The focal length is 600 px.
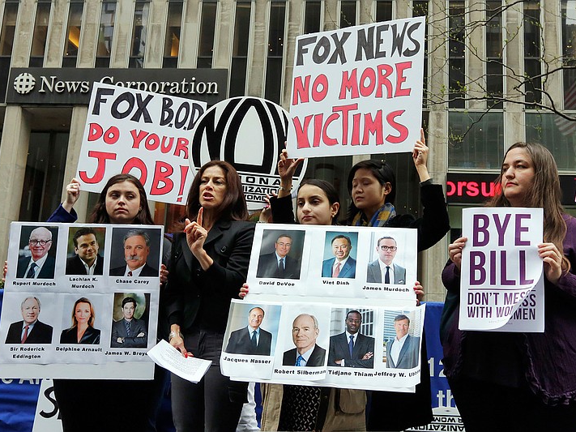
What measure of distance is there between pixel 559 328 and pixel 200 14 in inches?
858

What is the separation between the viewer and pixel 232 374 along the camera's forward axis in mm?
2783

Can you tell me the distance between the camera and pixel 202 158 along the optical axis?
236 inches

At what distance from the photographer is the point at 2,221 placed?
2210 centimetres

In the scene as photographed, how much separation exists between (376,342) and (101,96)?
12.7 feet

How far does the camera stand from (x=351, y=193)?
3762 mm

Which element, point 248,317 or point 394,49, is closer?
point 248,317

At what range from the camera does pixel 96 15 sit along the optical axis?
22.7 m

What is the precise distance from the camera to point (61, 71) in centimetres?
2245

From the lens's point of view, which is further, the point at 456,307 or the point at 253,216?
the point at 253,216

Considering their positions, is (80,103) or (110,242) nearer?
(110,242)

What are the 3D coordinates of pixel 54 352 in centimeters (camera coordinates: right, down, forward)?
(-122, 71, 316)

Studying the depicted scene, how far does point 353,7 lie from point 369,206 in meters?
19.7

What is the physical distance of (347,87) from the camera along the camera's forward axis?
12.4 ft

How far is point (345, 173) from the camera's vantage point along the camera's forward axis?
2062 centimetres

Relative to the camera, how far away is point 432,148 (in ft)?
68.4

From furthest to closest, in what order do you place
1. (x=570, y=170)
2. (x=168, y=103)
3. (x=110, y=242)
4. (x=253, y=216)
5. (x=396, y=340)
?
(x=570, y=170)
(x=253, y=216)
(x=168, y=103)
(x=110, y=242)
(x=396, y=340)

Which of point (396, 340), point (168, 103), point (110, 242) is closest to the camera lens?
point (396, 340)

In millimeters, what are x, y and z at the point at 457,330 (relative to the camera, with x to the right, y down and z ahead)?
(798, 538, 2804)

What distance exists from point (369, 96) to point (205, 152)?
269 cm

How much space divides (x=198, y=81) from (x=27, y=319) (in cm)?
1941

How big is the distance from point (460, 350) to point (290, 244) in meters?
0.96

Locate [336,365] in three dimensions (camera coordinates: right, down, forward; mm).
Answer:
(220, 674, 2703)
